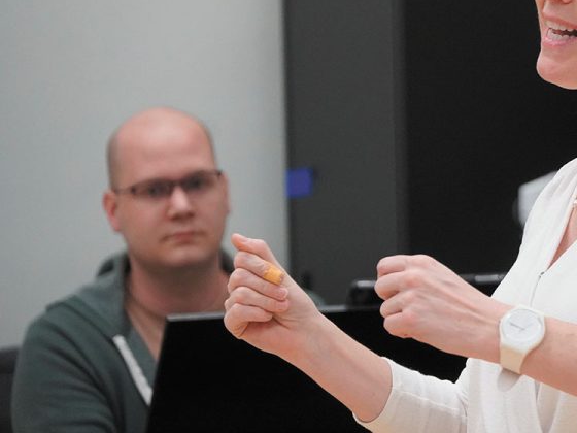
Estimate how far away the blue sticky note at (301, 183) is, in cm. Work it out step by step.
Edges: (300, 167), (300, 198)
Actual span ≈ 9.3 cm
Apparent span = 198 - 167 = 31 px
Focal length ≈ 2430 px
Distance = focal length × actual span / apparent span = 2430 × 9.3 / 31 = 729.0 cm
